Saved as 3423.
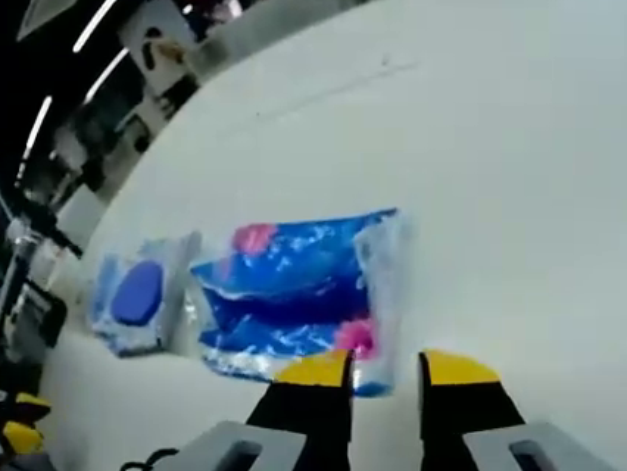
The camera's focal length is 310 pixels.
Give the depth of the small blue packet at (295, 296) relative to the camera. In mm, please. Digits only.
161
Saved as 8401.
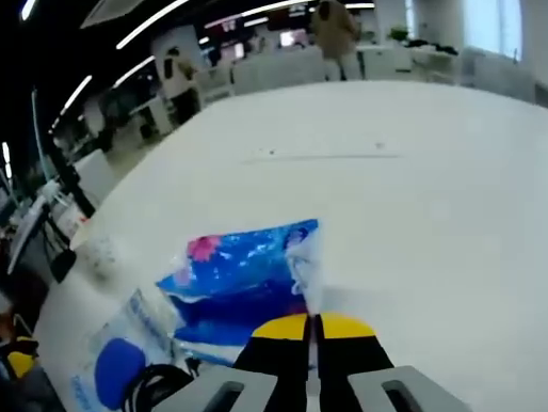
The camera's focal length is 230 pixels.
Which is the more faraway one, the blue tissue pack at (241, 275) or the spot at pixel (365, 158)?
spot at pixel (365, 158)
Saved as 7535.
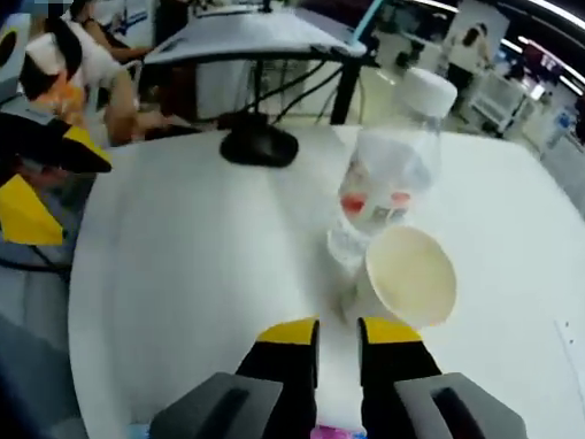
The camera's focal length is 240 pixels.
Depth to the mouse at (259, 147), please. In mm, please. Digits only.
283
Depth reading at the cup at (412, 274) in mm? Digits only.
154
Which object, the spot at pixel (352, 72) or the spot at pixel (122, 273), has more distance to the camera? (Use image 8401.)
spot at pixel (352, 72)
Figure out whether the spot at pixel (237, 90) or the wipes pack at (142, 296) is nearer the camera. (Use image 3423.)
wipes pack at (142, 296)
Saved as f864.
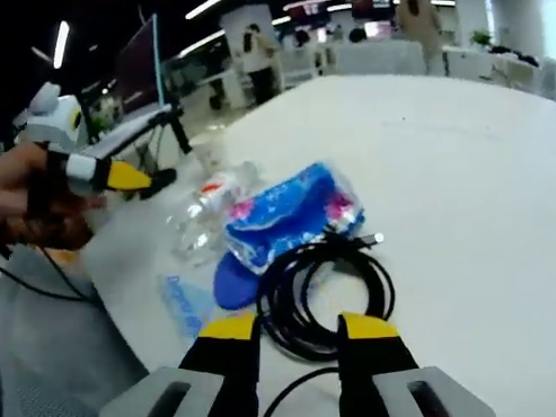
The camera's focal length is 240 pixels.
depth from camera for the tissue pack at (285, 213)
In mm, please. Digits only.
239
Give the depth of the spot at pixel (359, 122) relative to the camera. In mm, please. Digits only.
476
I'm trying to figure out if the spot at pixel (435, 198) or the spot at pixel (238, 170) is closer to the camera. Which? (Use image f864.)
spot at pixel (435, 198)
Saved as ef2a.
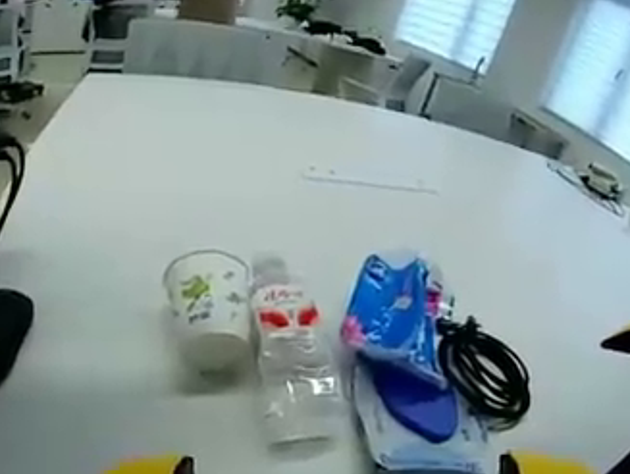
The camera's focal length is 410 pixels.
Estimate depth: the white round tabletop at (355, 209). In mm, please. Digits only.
601
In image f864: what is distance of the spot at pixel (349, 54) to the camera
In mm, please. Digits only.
965
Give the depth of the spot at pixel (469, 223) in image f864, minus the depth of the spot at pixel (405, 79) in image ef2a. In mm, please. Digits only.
-2520
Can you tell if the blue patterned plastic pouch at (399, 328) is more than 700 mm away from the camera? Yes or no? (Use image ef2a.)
No.
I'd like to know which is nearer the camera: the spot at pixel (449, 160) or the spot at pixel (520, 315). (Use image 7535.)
spot at pixel (520, 315)
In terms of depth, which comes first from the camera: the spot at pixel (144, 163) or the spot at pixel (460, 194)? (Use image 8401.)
spot at pixel (460, 194)
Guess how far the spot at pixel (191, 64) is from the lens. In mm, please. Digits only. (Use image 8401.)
2699
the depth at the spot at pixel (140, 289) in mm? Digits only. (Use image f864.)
264
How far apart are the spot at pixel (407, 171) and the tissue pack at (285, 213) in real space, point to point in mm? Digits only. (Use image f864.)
193
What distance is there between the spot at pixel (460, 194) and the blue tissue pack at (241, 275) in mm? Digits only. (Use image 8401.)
286
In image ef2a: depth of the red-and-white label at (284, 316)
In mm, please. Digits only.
296
